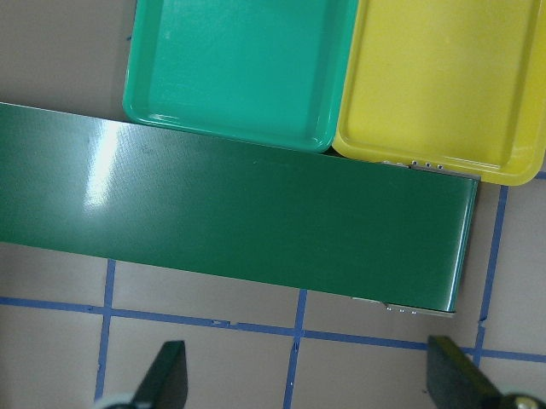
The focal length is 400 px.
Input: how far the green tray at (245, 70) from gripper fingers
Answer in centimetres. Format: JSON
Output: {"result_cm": 39.5}
